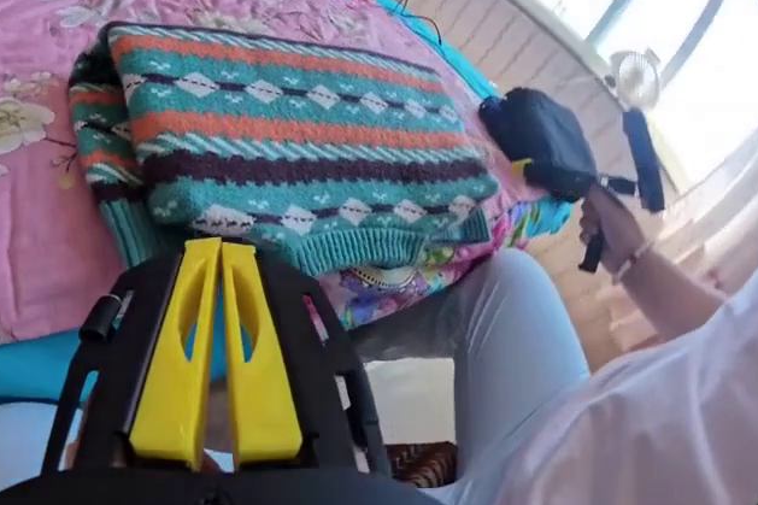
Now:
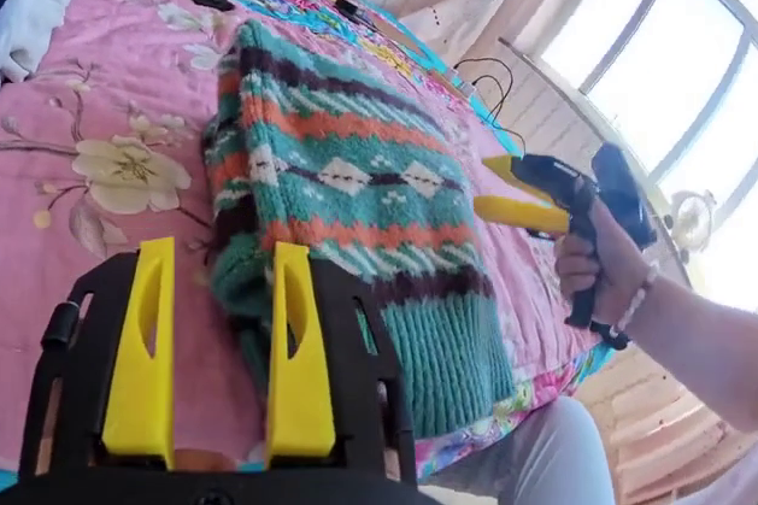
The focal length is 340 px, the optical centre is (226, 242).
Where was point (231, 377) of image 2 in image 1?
[95, 249]
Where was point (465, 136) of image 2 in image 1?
[364, 28]
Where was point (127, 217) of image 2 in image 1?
[6, 155]
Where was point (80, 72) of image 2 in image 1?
out of view
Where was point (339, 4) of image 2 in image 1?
out of view
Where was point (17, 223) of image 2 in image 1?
out of view
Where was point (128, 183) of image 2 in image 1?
[5, 131]
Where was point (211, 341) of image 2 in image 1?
[76, 225]
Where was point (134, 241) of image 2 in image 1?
[13, 170]
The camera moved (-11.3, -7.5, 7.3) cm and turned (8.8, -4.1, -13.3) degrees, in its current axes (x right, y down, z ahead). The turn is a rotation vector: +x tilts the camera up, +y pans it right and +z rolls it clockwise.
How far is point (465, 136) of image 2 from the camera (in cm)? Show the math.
In image 1: (364, 28)
Lens distortion: too large to triangulate
Estimated depth ~ 82.8 cm
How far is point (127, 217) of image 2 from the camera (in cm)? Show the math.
In image 1: (6, 155)
Lens distortion: too large to triangulate
Estimated depth ~ 28.8 cm
